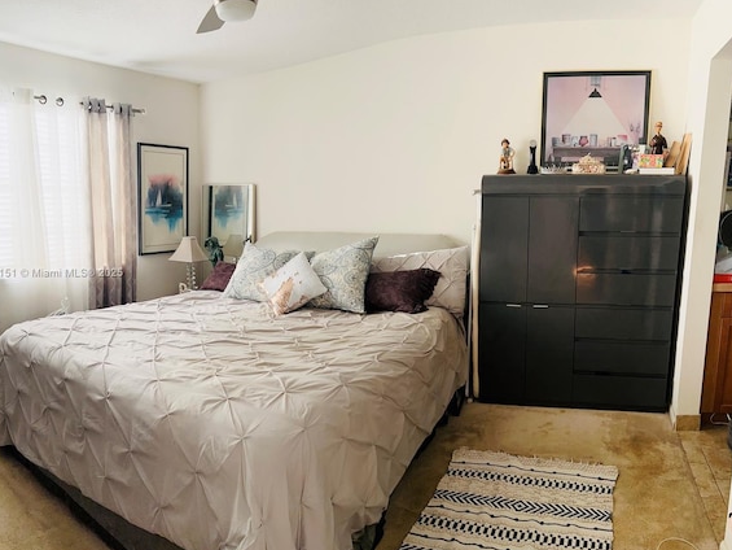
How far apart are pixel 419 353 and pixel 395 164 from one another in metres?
1.96

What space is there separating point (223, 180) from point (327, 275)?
6.90ft

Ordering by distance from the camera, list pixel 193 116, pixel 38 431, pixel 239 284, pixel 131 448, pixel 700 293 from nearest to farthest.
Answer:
pixel 131 448 → pixel 38 431 → pixel 700 293 → pixel 239 284 → pixel 193 116

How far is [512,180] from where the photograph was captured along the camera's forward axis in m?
3.49

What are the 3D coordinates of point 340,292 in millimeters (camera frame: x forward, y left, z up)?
(3430, 158, -107)

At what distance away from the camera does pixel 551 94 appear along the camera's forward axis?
3.76 meters

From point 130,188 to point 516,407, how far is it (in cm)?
338

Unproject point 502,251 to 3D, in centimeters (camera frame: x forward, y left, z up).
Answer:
(356, -87, 15)

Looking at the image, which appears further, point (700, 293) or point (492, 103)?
point (492, 103)

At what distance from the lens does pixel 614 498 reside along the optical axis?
253 centimetres

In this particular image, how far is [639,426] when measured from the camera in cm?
330

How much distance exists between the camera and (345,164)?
444cm

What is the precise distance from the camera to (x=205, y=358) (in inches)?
93.1

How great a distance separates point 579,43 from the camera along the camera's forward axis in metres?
3.68

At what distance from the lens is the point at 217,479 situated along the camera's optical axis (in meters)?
1.72

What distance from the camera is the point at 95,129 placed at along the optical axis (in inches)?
168

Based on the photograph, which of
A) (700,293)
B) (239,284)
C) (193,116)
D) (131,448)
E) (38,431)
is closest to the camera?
(131,448)

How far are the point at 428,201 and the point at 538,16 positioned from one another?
1405 millimetres

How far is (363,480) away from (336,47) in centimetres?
322

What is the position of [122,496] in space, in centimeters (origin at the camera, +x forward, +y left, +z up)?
(203, 88, -80)

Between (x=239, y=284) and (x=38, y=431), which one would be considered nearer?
(x=38, y=431)

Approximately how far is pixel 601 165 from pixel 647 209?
1.36 feet
